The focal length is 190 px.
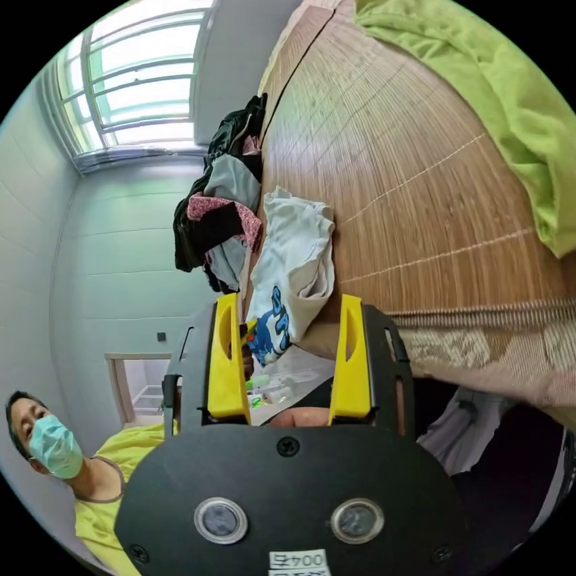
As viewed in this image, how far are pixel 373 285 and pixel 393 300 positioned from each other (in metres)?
0.028

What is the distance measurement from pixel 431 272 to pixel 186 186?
10.184 ft

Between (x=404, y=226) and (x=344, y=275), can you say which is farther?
(x=344, y=275)

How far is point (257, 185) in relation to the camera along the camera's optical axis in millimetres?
720

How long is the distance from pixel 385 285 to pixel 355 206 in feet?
0.321

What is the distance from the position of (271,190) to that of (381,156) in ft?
1.583

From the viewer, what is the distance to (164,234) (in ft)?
7.182

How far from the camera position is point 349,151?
0.202 meters

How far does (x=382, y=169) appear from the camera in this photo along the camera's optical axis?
0.508 ft

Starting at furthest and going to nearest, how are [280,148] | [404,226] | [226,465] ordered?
[280,148] → [404,226] → [226,465]

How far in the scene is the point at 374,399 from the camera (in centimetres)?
5.9

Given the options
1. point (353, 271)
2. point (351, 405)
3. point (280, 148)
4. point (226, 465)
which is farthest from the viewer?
point (280, 148)

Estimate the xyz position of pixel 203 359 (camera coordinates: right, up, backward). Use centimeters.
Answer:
(-3.7, -3.0, -7.4)

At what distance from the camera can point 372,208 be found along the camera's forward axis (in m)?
0.172

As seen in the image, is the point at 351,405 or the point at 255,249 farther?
the point at 255,249

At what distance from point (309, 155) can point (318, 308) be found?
0.282m

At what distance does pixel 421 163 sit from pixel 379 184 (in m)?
0.050

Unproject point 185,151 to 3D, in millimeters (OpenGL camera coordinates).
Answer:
(-1521, 2052, -2205)

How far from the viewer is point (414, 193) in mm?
125

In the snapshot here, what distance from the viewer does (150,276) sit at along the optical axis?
2.071 meters

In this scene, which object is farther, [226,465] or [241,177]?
[241,177]

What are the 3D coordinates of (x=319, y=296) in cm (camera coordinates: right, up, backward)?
(3.7, -0.9, -22.3)

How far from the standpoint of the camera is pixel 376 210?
0.166m
